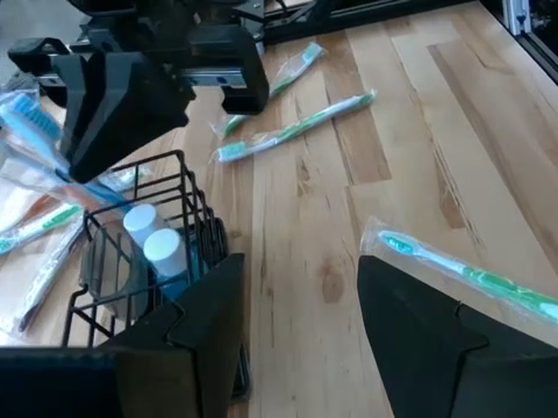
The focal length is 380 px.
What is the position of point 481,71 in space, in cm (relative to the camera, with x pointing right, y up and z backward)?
(22.5, 15.3, -42.5)

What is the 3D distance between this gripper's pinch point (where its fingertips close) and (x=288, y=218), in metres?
0.235

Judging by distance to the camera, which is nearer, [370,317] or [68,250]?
[370,317]

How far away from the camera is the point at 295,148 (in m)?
0.404

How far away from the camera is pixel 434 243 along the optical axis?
30.0 cm

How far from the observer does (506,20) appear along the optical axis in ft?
1.519

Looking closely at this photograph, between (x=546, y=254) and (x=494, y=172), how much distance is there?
0.087 m

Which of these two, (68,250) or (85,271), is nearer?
(85,271)

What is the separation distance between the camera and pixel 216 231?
0.329 m

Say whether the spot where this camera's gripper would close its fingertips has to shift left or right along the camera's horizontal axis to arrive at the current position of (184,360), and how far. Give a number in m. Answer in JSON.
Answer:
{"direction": "left", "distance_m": 0.020}

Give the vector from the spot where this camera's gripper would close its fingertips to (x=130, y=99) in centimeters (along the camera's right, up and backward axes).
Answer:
(-9.1, 8.3, -10.3)

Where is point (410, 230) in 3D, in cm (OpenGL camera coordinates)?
(10.8, -1.8, -31.1)

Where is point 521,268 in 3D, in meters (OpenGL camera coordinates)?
(0.174, -0.043, -0.273)

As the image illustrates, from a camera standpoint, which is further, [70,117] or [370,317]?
[70,117]

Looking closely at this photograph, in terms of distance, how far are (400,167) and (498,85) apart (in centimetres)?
15.7

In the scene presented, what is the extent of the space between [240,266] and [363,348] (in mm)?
192

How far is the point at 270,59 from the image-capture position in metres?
0.534

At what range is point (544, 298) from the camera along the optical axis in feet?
0.822

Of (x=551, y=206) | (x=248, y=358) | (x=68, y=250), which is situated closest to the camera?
(x=248, y=358)

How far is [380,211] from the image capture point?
12.97 inches

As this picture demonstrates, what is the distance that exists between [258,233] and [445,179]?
0.569ft

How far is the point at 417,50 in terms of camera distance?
1.560ft

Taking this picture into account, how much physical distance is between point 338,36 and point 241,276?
526 millimetres

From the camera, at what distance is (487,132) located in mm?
364

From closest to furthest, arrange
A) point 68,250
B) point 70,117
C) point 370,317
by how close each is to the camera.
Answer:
point 370,317
point 70,117
point 68,250

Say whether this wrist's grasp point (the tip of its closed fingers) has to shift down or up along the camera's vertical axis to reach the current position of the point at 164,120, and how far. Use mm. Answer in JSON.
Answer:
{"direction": "up", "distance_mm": 77}

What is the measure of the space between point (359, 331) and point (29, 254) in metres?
0.337
